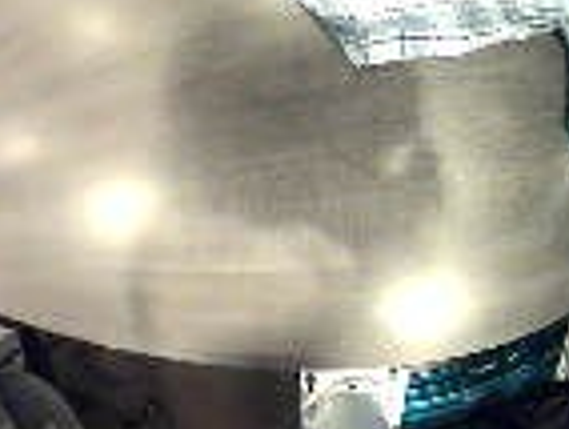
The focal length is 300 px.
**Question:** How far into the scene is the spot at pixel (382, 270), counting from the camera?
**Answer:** Around 272 mm

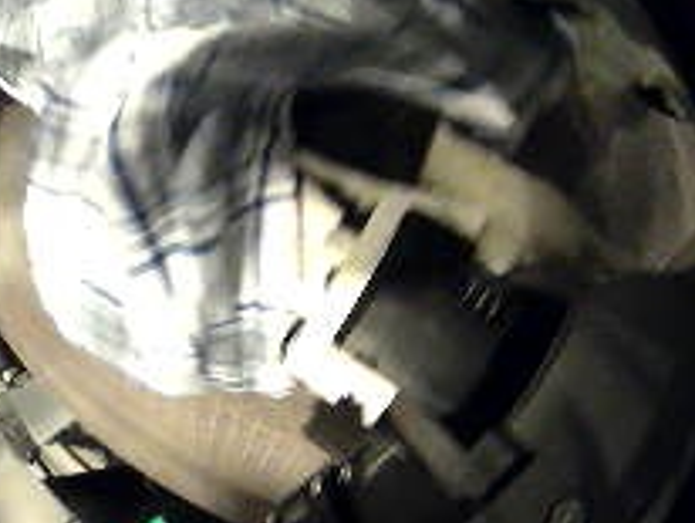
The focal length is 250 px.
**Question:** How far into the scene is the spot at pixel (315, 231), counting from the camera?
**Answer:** Around 63 mm

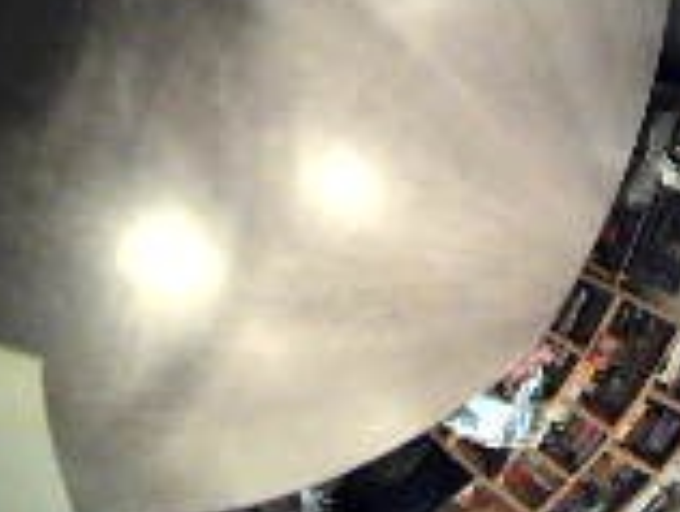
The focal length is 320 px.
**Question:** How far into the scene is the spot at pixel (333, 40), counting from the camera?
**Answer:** Around 84 mm

